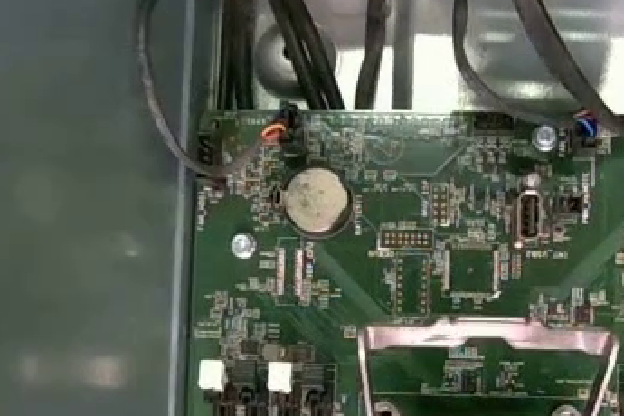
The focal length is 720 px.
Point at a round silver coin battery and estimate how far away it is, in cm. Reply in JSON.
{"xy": [315, 196], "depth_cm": 22.1}
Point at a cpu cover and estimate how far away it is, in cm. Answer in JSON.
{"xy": [487, 333], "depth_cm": 21.7}
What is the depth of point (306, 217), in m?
0.221
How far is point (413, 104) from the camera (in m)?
0.243
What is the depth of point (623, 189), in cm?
22.3
